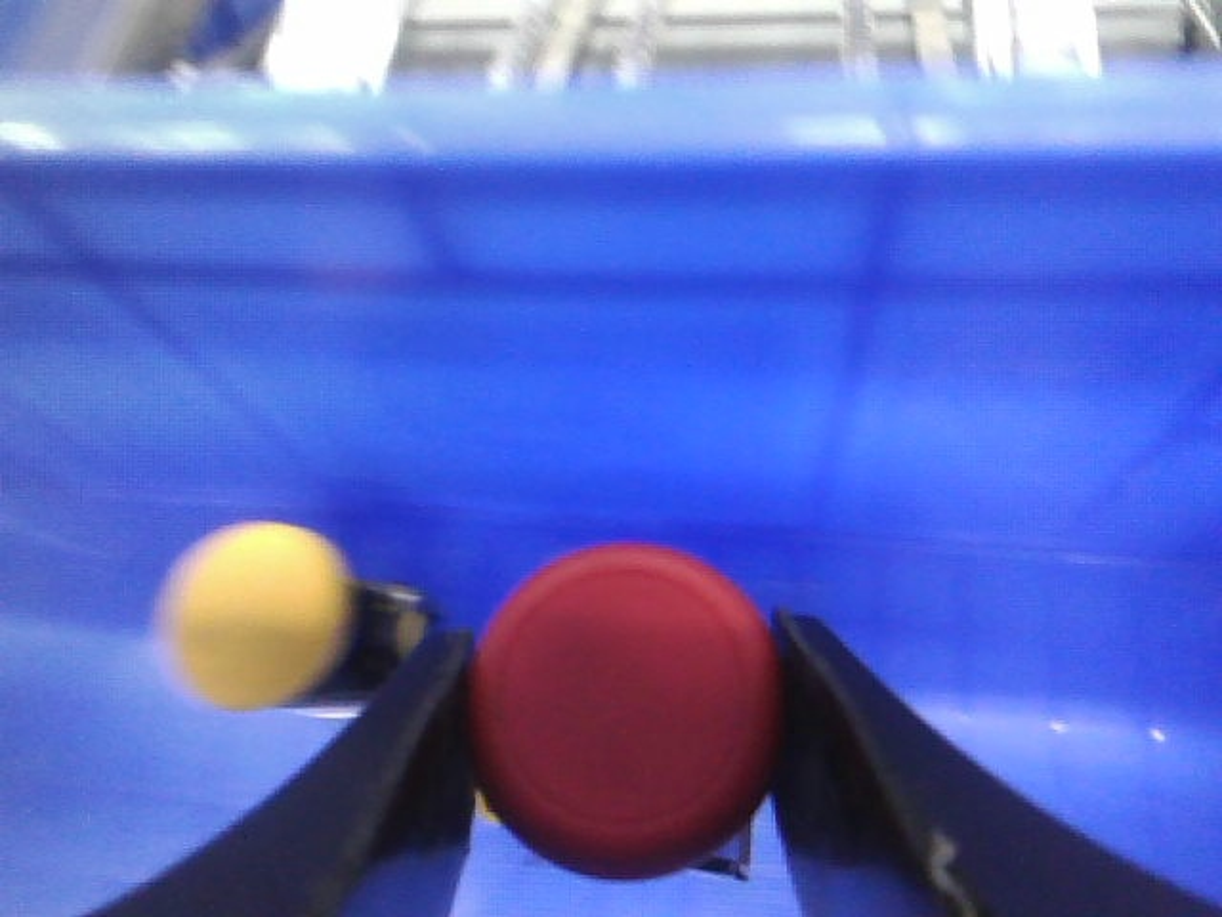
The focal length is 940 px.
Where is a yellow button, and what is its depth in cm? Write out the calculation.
Position in the image: (252, 606)
Opposite edges: (160, 626), (349, 603)
Size in pixels = sqrt((349 - 160)**2 + (626 - 603)**2) = 190 px
Real size ~ 3.9 cm
Distance = focal length * real size / size in pixels = 940 * 3.9 / 190 = 19.3 cm
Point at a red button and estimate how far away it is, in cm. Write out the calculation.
Position in the image: (625, 673)
Opposite edges: (626, 545), (626, 877)
Size in pixels = 877 - 545 = 332 px
Real size ~ 3.5 cm
Distance = focal length * real size / size in pixels = 940 * 3.5 / 332 = 9.9 cm
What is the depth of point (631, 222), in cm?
14.5
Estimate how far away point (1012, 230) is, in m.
0.139
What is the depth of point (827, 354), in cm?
17.4
